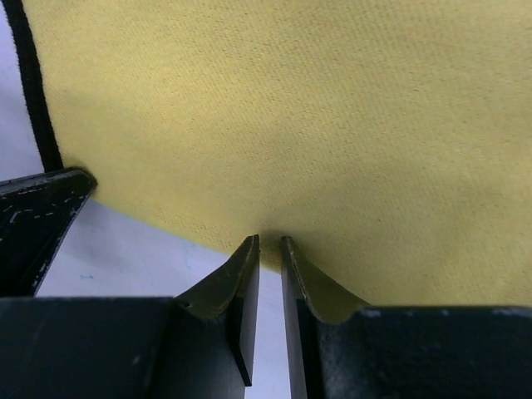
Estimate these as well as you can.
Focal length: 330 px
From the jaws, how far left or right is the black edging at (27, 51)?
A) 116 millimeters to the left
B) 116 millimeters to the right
A)
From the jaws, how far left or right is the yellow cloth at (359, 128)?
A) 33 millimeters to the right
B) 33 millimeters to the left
A)
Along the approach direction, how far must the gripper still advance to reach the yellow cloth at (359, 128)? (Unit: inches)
0.6 inches
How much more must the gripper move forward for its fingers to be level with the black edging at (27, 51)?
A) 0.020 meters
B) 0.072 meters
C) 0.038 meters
B)
